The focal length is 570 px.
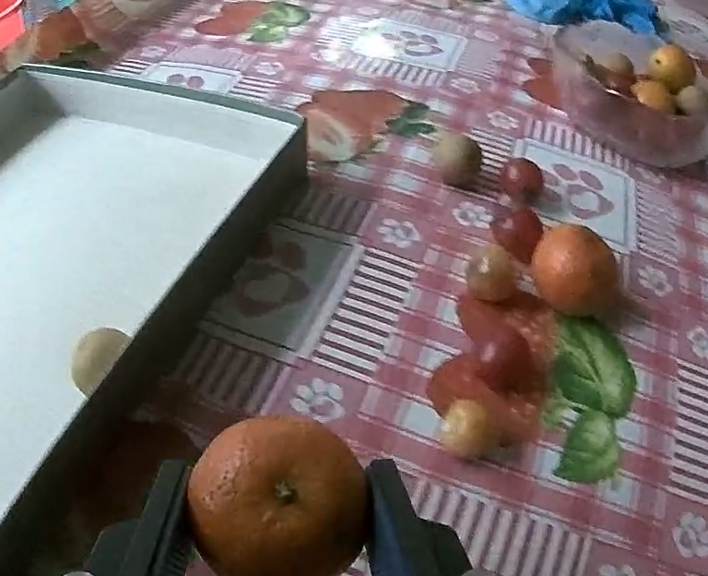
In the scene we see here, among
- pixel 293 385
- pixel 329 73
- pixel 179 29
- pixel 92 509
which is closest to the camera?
pixel 92 509

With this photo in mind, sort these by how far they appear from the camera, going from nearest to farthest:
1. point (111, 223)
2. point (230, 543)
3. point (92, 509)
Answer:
point (230, 543), point (92, 509), point (111, 223)

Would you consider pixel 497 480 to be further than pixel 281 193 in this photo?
No

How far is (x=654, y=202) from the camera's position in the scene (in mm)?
295

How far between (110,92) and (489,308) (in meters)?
0.24

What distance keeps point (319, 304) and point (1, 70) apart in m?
0.29

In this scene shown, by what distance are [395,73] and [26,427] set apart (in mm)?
306

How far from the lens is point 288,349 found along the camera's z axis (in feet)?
0.72

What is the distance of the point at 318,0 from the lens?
446 mm

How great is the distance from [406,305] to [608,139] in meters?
0.18

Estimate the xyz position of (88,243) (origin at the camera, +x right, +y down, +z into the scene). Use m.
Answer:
(-0.126, -0.023, 0.250)

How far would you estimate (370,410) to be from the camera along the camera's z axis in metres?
0.20

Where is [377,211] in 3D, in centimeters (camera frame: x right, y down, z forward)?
(1.2, -3.7, 27.3)

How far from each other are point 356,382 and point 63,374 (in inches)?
4.62

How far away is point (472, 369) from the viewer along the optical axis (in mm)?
219

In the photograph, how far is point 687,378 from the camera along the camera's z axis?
8.67 inches

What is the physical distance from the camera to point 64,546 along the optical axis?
163 millimetres

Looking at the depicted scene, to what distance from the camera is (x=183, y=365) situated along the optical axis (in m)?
0.21

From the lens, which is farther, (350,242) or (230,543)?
(350,242)

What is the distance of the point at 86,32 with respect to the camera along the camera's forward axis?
38.2cm

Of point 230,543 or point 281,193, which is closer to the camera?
point 230,543

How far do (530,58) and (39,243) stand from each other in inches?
14.09

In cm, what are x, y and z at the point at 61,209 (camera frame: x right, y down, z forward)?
(-15.0, -4.4, 26.5)
